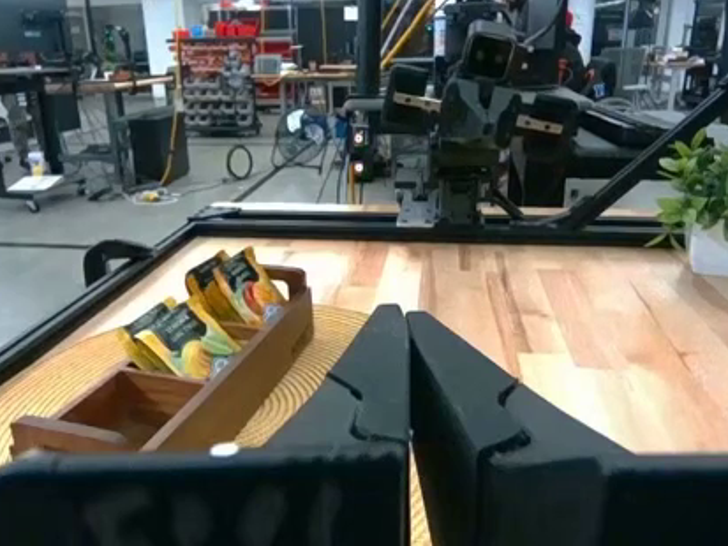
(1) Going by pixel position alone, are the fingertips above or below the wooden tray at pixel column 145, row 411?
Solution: Above
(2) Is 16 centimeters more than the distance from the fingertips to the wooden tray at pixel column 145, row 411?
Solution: No
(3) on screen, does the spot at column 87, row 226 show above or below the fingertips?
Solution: Above
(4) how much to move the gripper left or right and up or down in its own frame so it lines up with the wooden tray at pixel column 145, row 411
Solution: Left by 15.0 centimeters, then down by 18.0 centimeters
